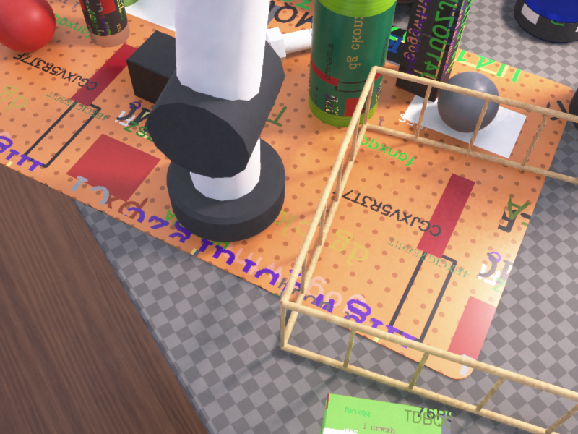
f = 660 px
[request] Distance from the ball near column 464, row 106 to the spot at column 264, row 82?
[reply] 213 mm.
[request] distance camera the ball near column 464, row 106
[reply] 592 mm.
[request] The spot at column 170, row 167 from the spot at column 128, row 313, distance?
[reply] 896 mm.
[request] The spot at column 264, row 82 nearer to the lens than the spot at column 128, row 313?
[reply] Yes.
